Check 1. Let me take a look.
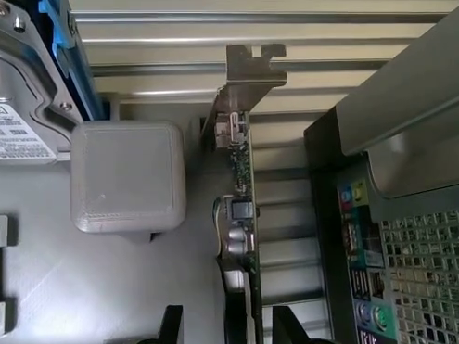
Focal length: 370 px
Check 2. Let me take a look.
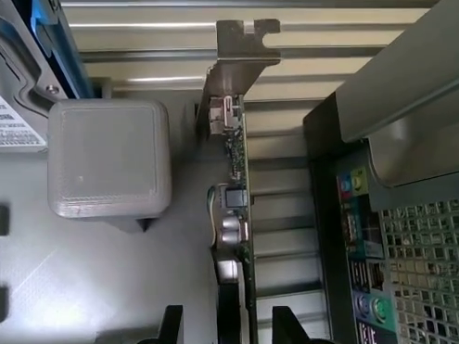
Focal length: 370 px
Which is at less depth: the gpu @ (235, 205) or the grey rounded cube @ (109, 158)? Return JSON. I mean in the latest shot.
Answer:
{"value": "grey rounded cube"}
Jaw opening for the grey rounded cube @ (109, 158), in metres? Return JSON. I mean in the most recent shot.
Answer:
{"value_m": 0.028}
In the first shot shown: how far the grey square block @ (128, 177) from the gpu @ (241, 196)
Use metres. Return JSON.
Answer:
{"value_m": 0.081}
